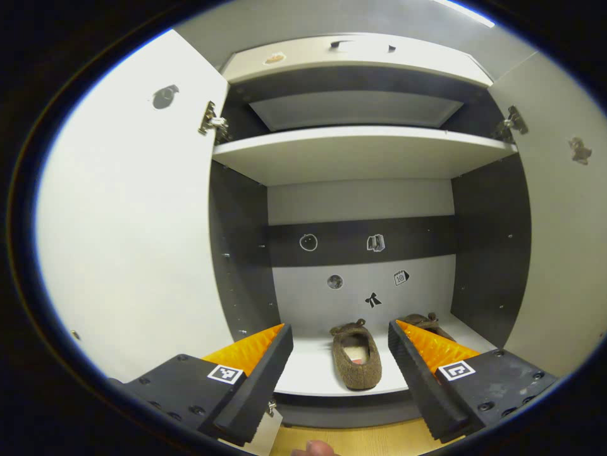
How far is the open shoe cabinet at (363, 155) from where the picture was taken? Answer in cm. It's about 29.7 centimetres away.
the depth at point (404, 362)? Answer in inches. It's roughly 3.3 inches from the lens.
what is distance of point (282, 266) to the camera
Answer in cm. 52.2 centimetres, roughly.
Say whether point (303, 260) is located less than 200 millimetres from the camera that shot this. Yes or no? No.
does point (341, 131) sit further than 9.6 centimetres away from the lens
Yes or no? Yes.
